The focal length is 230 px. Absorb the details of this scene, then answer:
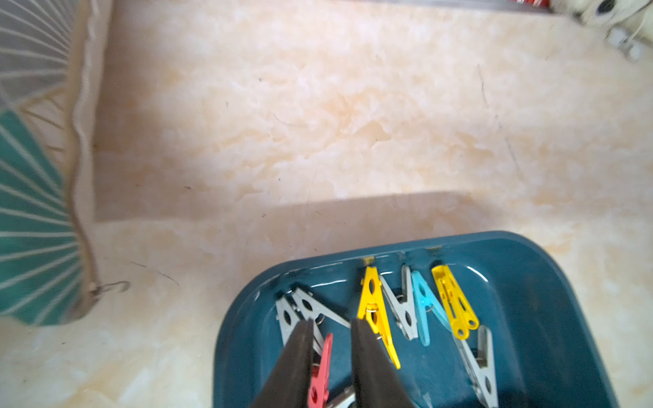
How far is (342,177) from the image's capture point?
9.56 inches

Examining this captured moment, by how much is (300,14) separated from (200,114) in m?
0.182

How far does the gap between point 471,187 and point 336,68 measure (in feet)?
0.672

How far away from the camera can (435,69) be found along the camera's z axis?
0.295m

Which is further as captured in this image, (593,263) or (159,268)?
(593,263)

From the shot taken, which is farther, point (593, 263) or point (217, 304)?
point (593, 263)

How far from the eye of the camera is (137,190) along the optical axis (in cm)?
22.0

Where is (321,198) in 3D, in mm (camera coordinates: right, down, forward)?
(-5, -6, 234)

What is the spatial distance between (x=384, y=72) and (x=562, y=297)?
0.880ft

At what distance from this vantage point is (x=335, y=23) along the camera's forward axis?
0.986ft

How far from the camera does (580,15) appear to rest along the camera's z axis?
0.343 metres

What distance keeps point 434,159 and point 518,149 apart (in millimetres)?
112

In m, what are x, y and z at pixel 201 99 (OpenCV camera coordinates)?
(-0.136, -0.107, 0.253)

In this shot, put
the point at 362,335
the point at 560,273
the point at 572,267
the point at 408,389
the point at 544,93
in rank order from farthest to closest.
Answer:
the point at 544,93
the point at 572,267
the point at 408,389
the point at 560,273
the point at 362,335

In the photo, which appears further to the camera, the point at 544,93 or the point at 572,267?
the point at 544,93

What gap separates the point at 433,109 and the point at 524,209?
14.6cm

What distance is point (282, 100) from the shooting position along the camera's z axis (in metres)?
0.262

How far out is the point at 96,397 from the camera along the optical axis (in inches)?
6.97

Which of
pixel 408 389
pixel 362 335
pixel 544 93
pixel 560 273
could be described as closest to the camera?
pixel 362 335

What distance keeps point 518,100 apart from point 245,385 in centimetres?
41.2

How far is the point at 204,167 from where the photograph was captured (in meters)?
0.232

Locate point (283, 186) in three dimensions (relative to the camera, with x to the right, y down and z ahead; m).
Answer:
(-0.043, -0.017, 0.234)

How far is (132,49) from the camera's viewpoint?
26.2cm
